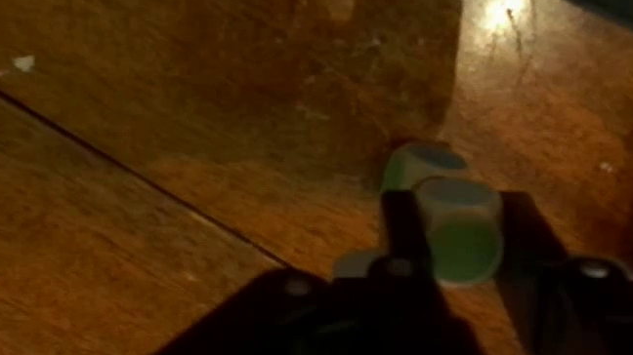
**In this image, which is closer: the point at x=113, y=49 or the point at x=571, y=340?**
point at x=571, y=340

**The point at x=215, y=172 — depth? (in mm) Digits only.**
199

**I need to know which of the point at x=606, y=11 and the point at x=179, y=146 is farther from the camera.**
point at x=179, y=146

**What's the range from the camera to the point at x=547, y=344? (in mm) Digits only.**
134

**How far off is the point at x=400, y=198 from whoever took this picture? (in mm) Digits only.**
159

